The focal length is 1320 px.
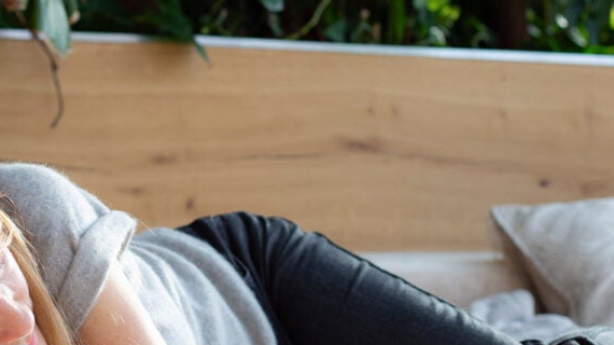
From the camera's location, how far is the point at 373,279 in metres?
1.57

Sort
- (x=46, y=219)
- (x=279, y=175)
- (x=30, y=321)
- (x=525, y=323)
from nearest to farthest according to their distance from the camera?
(x=30, y=321), (x=46, y=219), (x=525, y=323), (x=279, y=175)

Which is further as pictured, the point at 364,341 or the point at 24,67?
the point at 24,67

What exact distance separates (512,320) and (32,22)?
88cm

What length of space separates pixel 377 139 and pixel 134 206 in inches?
20.1

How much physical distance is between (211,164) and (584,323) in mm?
714

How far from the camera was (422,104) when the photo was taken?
2596 mm

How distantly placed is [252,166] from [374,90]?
0.29 meters

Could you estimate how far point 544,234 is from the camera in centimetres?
226

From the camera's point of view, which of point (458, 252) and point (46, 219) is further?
point (458, 252)

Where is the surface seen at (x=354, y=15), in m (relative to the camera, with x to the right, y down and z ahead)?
(0.10, -0.32, 2.78)

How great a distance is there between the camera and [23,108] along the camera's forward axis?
2208mm

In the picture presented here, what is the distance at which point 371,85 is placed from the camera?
255cm

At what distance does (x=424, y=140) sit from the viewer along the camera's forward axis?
2598mm

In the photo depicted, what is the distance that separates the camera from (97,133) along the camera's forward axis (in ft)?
7.50

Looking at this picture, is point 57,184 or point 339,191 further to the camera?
point 339,191

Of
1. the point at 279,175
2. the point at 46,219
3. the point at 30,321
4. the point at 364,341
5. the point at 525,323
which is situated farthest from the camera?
the point at 279,175

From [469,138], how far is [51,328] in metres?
1.63

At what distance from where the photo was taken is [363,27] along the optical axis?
2.67 m

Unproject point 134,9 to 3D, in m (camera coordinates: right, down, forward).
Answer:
(-0.33, -0.31, 2.50)

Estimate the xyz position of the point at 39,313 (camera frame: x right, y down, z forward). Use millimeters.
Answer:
(-230, 121, 1120)

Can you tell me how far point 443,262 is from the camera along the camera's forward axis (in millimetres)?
2288

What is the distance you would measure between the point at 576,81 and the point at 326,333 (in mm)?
1356
